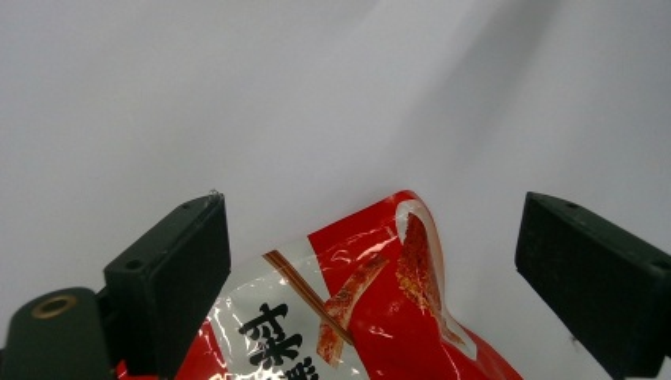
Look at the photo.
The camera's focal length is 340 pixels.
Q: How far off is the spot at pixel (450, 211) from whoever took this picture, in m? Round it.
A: 0.18 meters
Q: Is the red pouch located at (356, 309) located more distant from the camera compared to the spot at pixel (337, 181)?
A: no
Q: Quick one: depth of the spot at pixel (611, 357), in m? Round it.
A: 0.07 meters
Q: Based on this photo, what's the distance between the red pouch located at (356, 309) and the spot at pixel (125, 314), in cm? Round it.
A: 10 centimeters
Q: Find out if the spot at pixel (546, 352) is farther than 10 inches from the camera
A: no
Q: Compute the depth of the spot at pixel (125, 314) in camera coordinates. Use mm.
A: 61 millimeters
